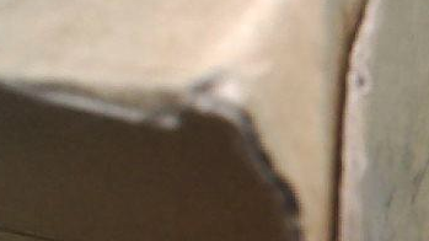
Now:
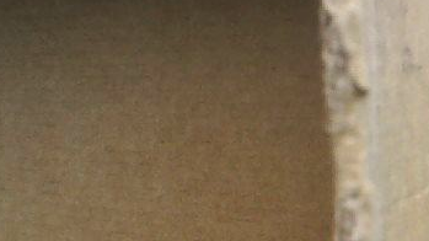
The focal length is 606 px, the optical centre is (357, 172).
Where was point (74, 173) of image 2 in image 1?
out of view
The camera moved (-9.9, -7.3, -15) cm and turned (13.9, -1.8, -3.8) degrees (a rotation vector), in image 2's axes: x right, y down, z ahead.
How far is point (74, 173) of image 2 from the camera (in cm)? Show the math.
In image 1: out of view, so can't triangulate
Estimated depth ~ 20.6 cm
